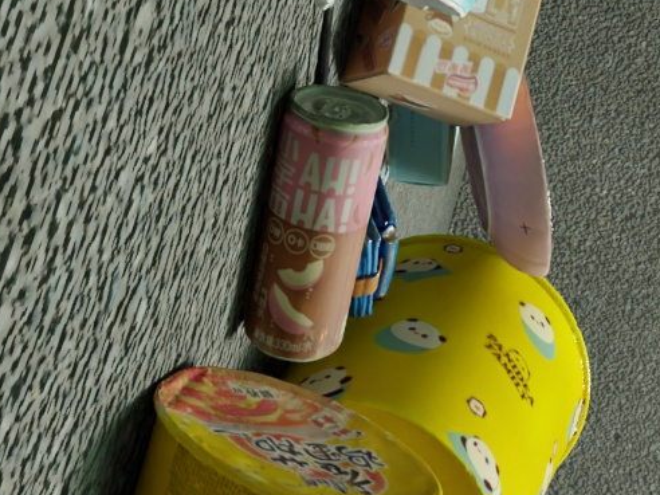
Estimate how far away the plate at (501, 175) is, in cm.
91.0
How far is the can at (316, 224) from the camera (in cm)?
67.9
